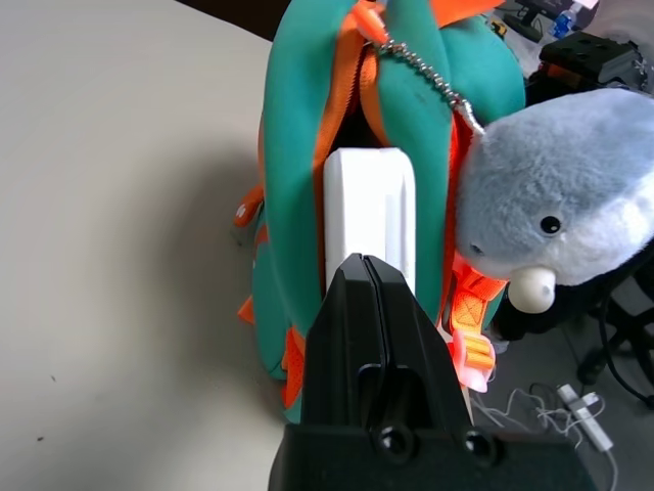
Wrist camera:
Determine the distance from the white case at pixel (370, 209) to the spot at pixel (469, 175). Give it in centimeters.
4.6
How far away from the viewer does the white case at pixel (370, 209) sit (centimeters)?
14.9
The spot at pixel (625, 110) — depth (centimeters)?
14.1
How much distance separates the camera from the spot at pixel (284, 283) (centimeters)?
17.2
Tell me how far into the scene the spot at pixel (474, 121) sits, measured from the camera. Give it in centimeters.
16.0
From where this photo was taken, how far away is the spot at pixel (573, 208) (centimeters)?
13.7
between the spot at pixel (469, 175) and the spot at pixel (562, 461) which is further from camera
spot at pixel (469, 175)
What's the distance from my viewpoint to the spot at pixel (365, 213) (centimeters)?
14.8
